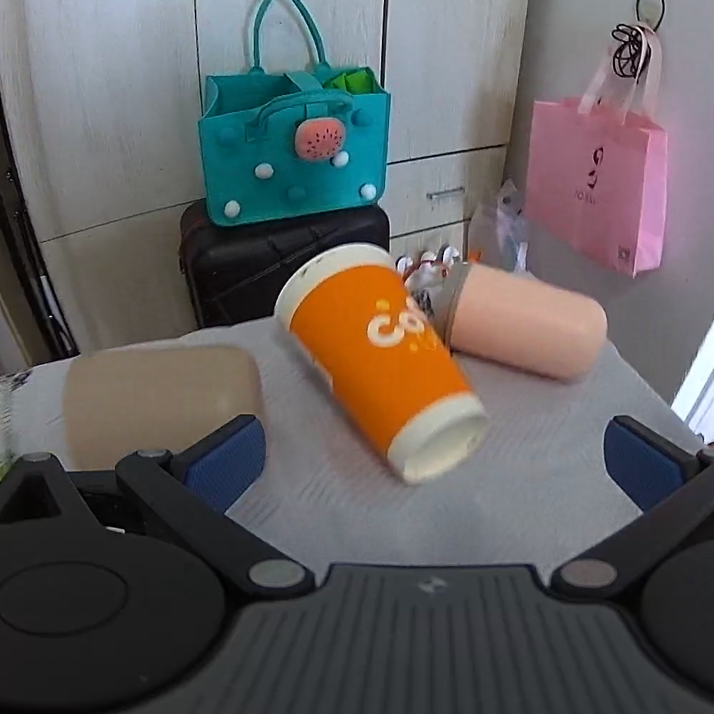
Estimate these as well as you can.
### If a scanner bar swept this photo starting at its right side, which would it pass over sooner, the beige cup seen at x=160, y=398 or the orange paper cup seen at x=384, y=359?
The orange paper cup

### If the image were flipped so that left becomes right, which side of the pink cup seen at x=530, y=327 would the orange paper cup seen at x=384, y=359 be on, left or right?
Right

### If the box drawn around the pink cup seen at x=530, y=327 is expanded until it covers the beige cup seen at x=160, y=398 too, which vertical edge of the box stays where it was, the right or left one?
Right

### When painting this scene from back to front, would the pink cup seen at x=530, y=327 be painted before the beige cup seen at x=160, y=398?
Yes

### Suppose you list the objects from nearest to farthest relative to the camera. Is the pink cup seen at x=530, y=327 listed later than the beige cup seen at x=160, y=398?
Yes

